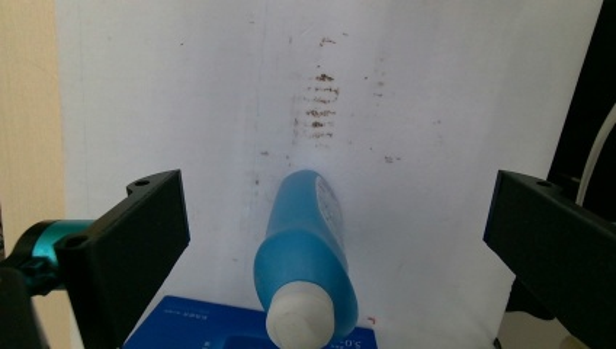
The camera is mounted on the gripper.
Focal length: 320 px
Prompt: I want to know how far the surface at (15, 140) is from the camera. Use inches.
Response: roughly 13.1 inches

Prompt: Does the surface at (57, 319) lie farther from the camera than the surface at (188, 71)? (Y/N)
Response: Y

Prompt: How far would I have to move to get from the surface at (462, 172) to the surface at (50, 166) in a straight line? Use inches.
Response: roughly 17.2 inches

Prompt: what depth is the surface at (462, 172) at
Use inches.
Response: roughly 12.7 inches

